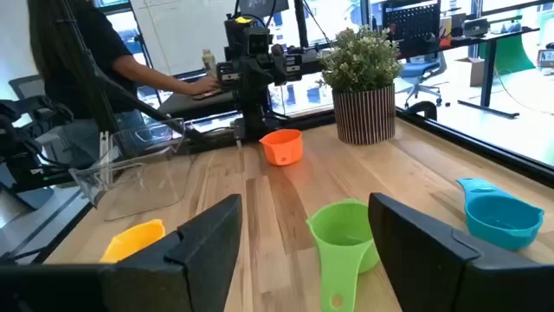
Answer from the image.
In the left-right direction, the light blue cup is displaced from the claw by 23.7cm right.
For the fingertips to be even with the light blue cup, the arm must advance 17.3cm.
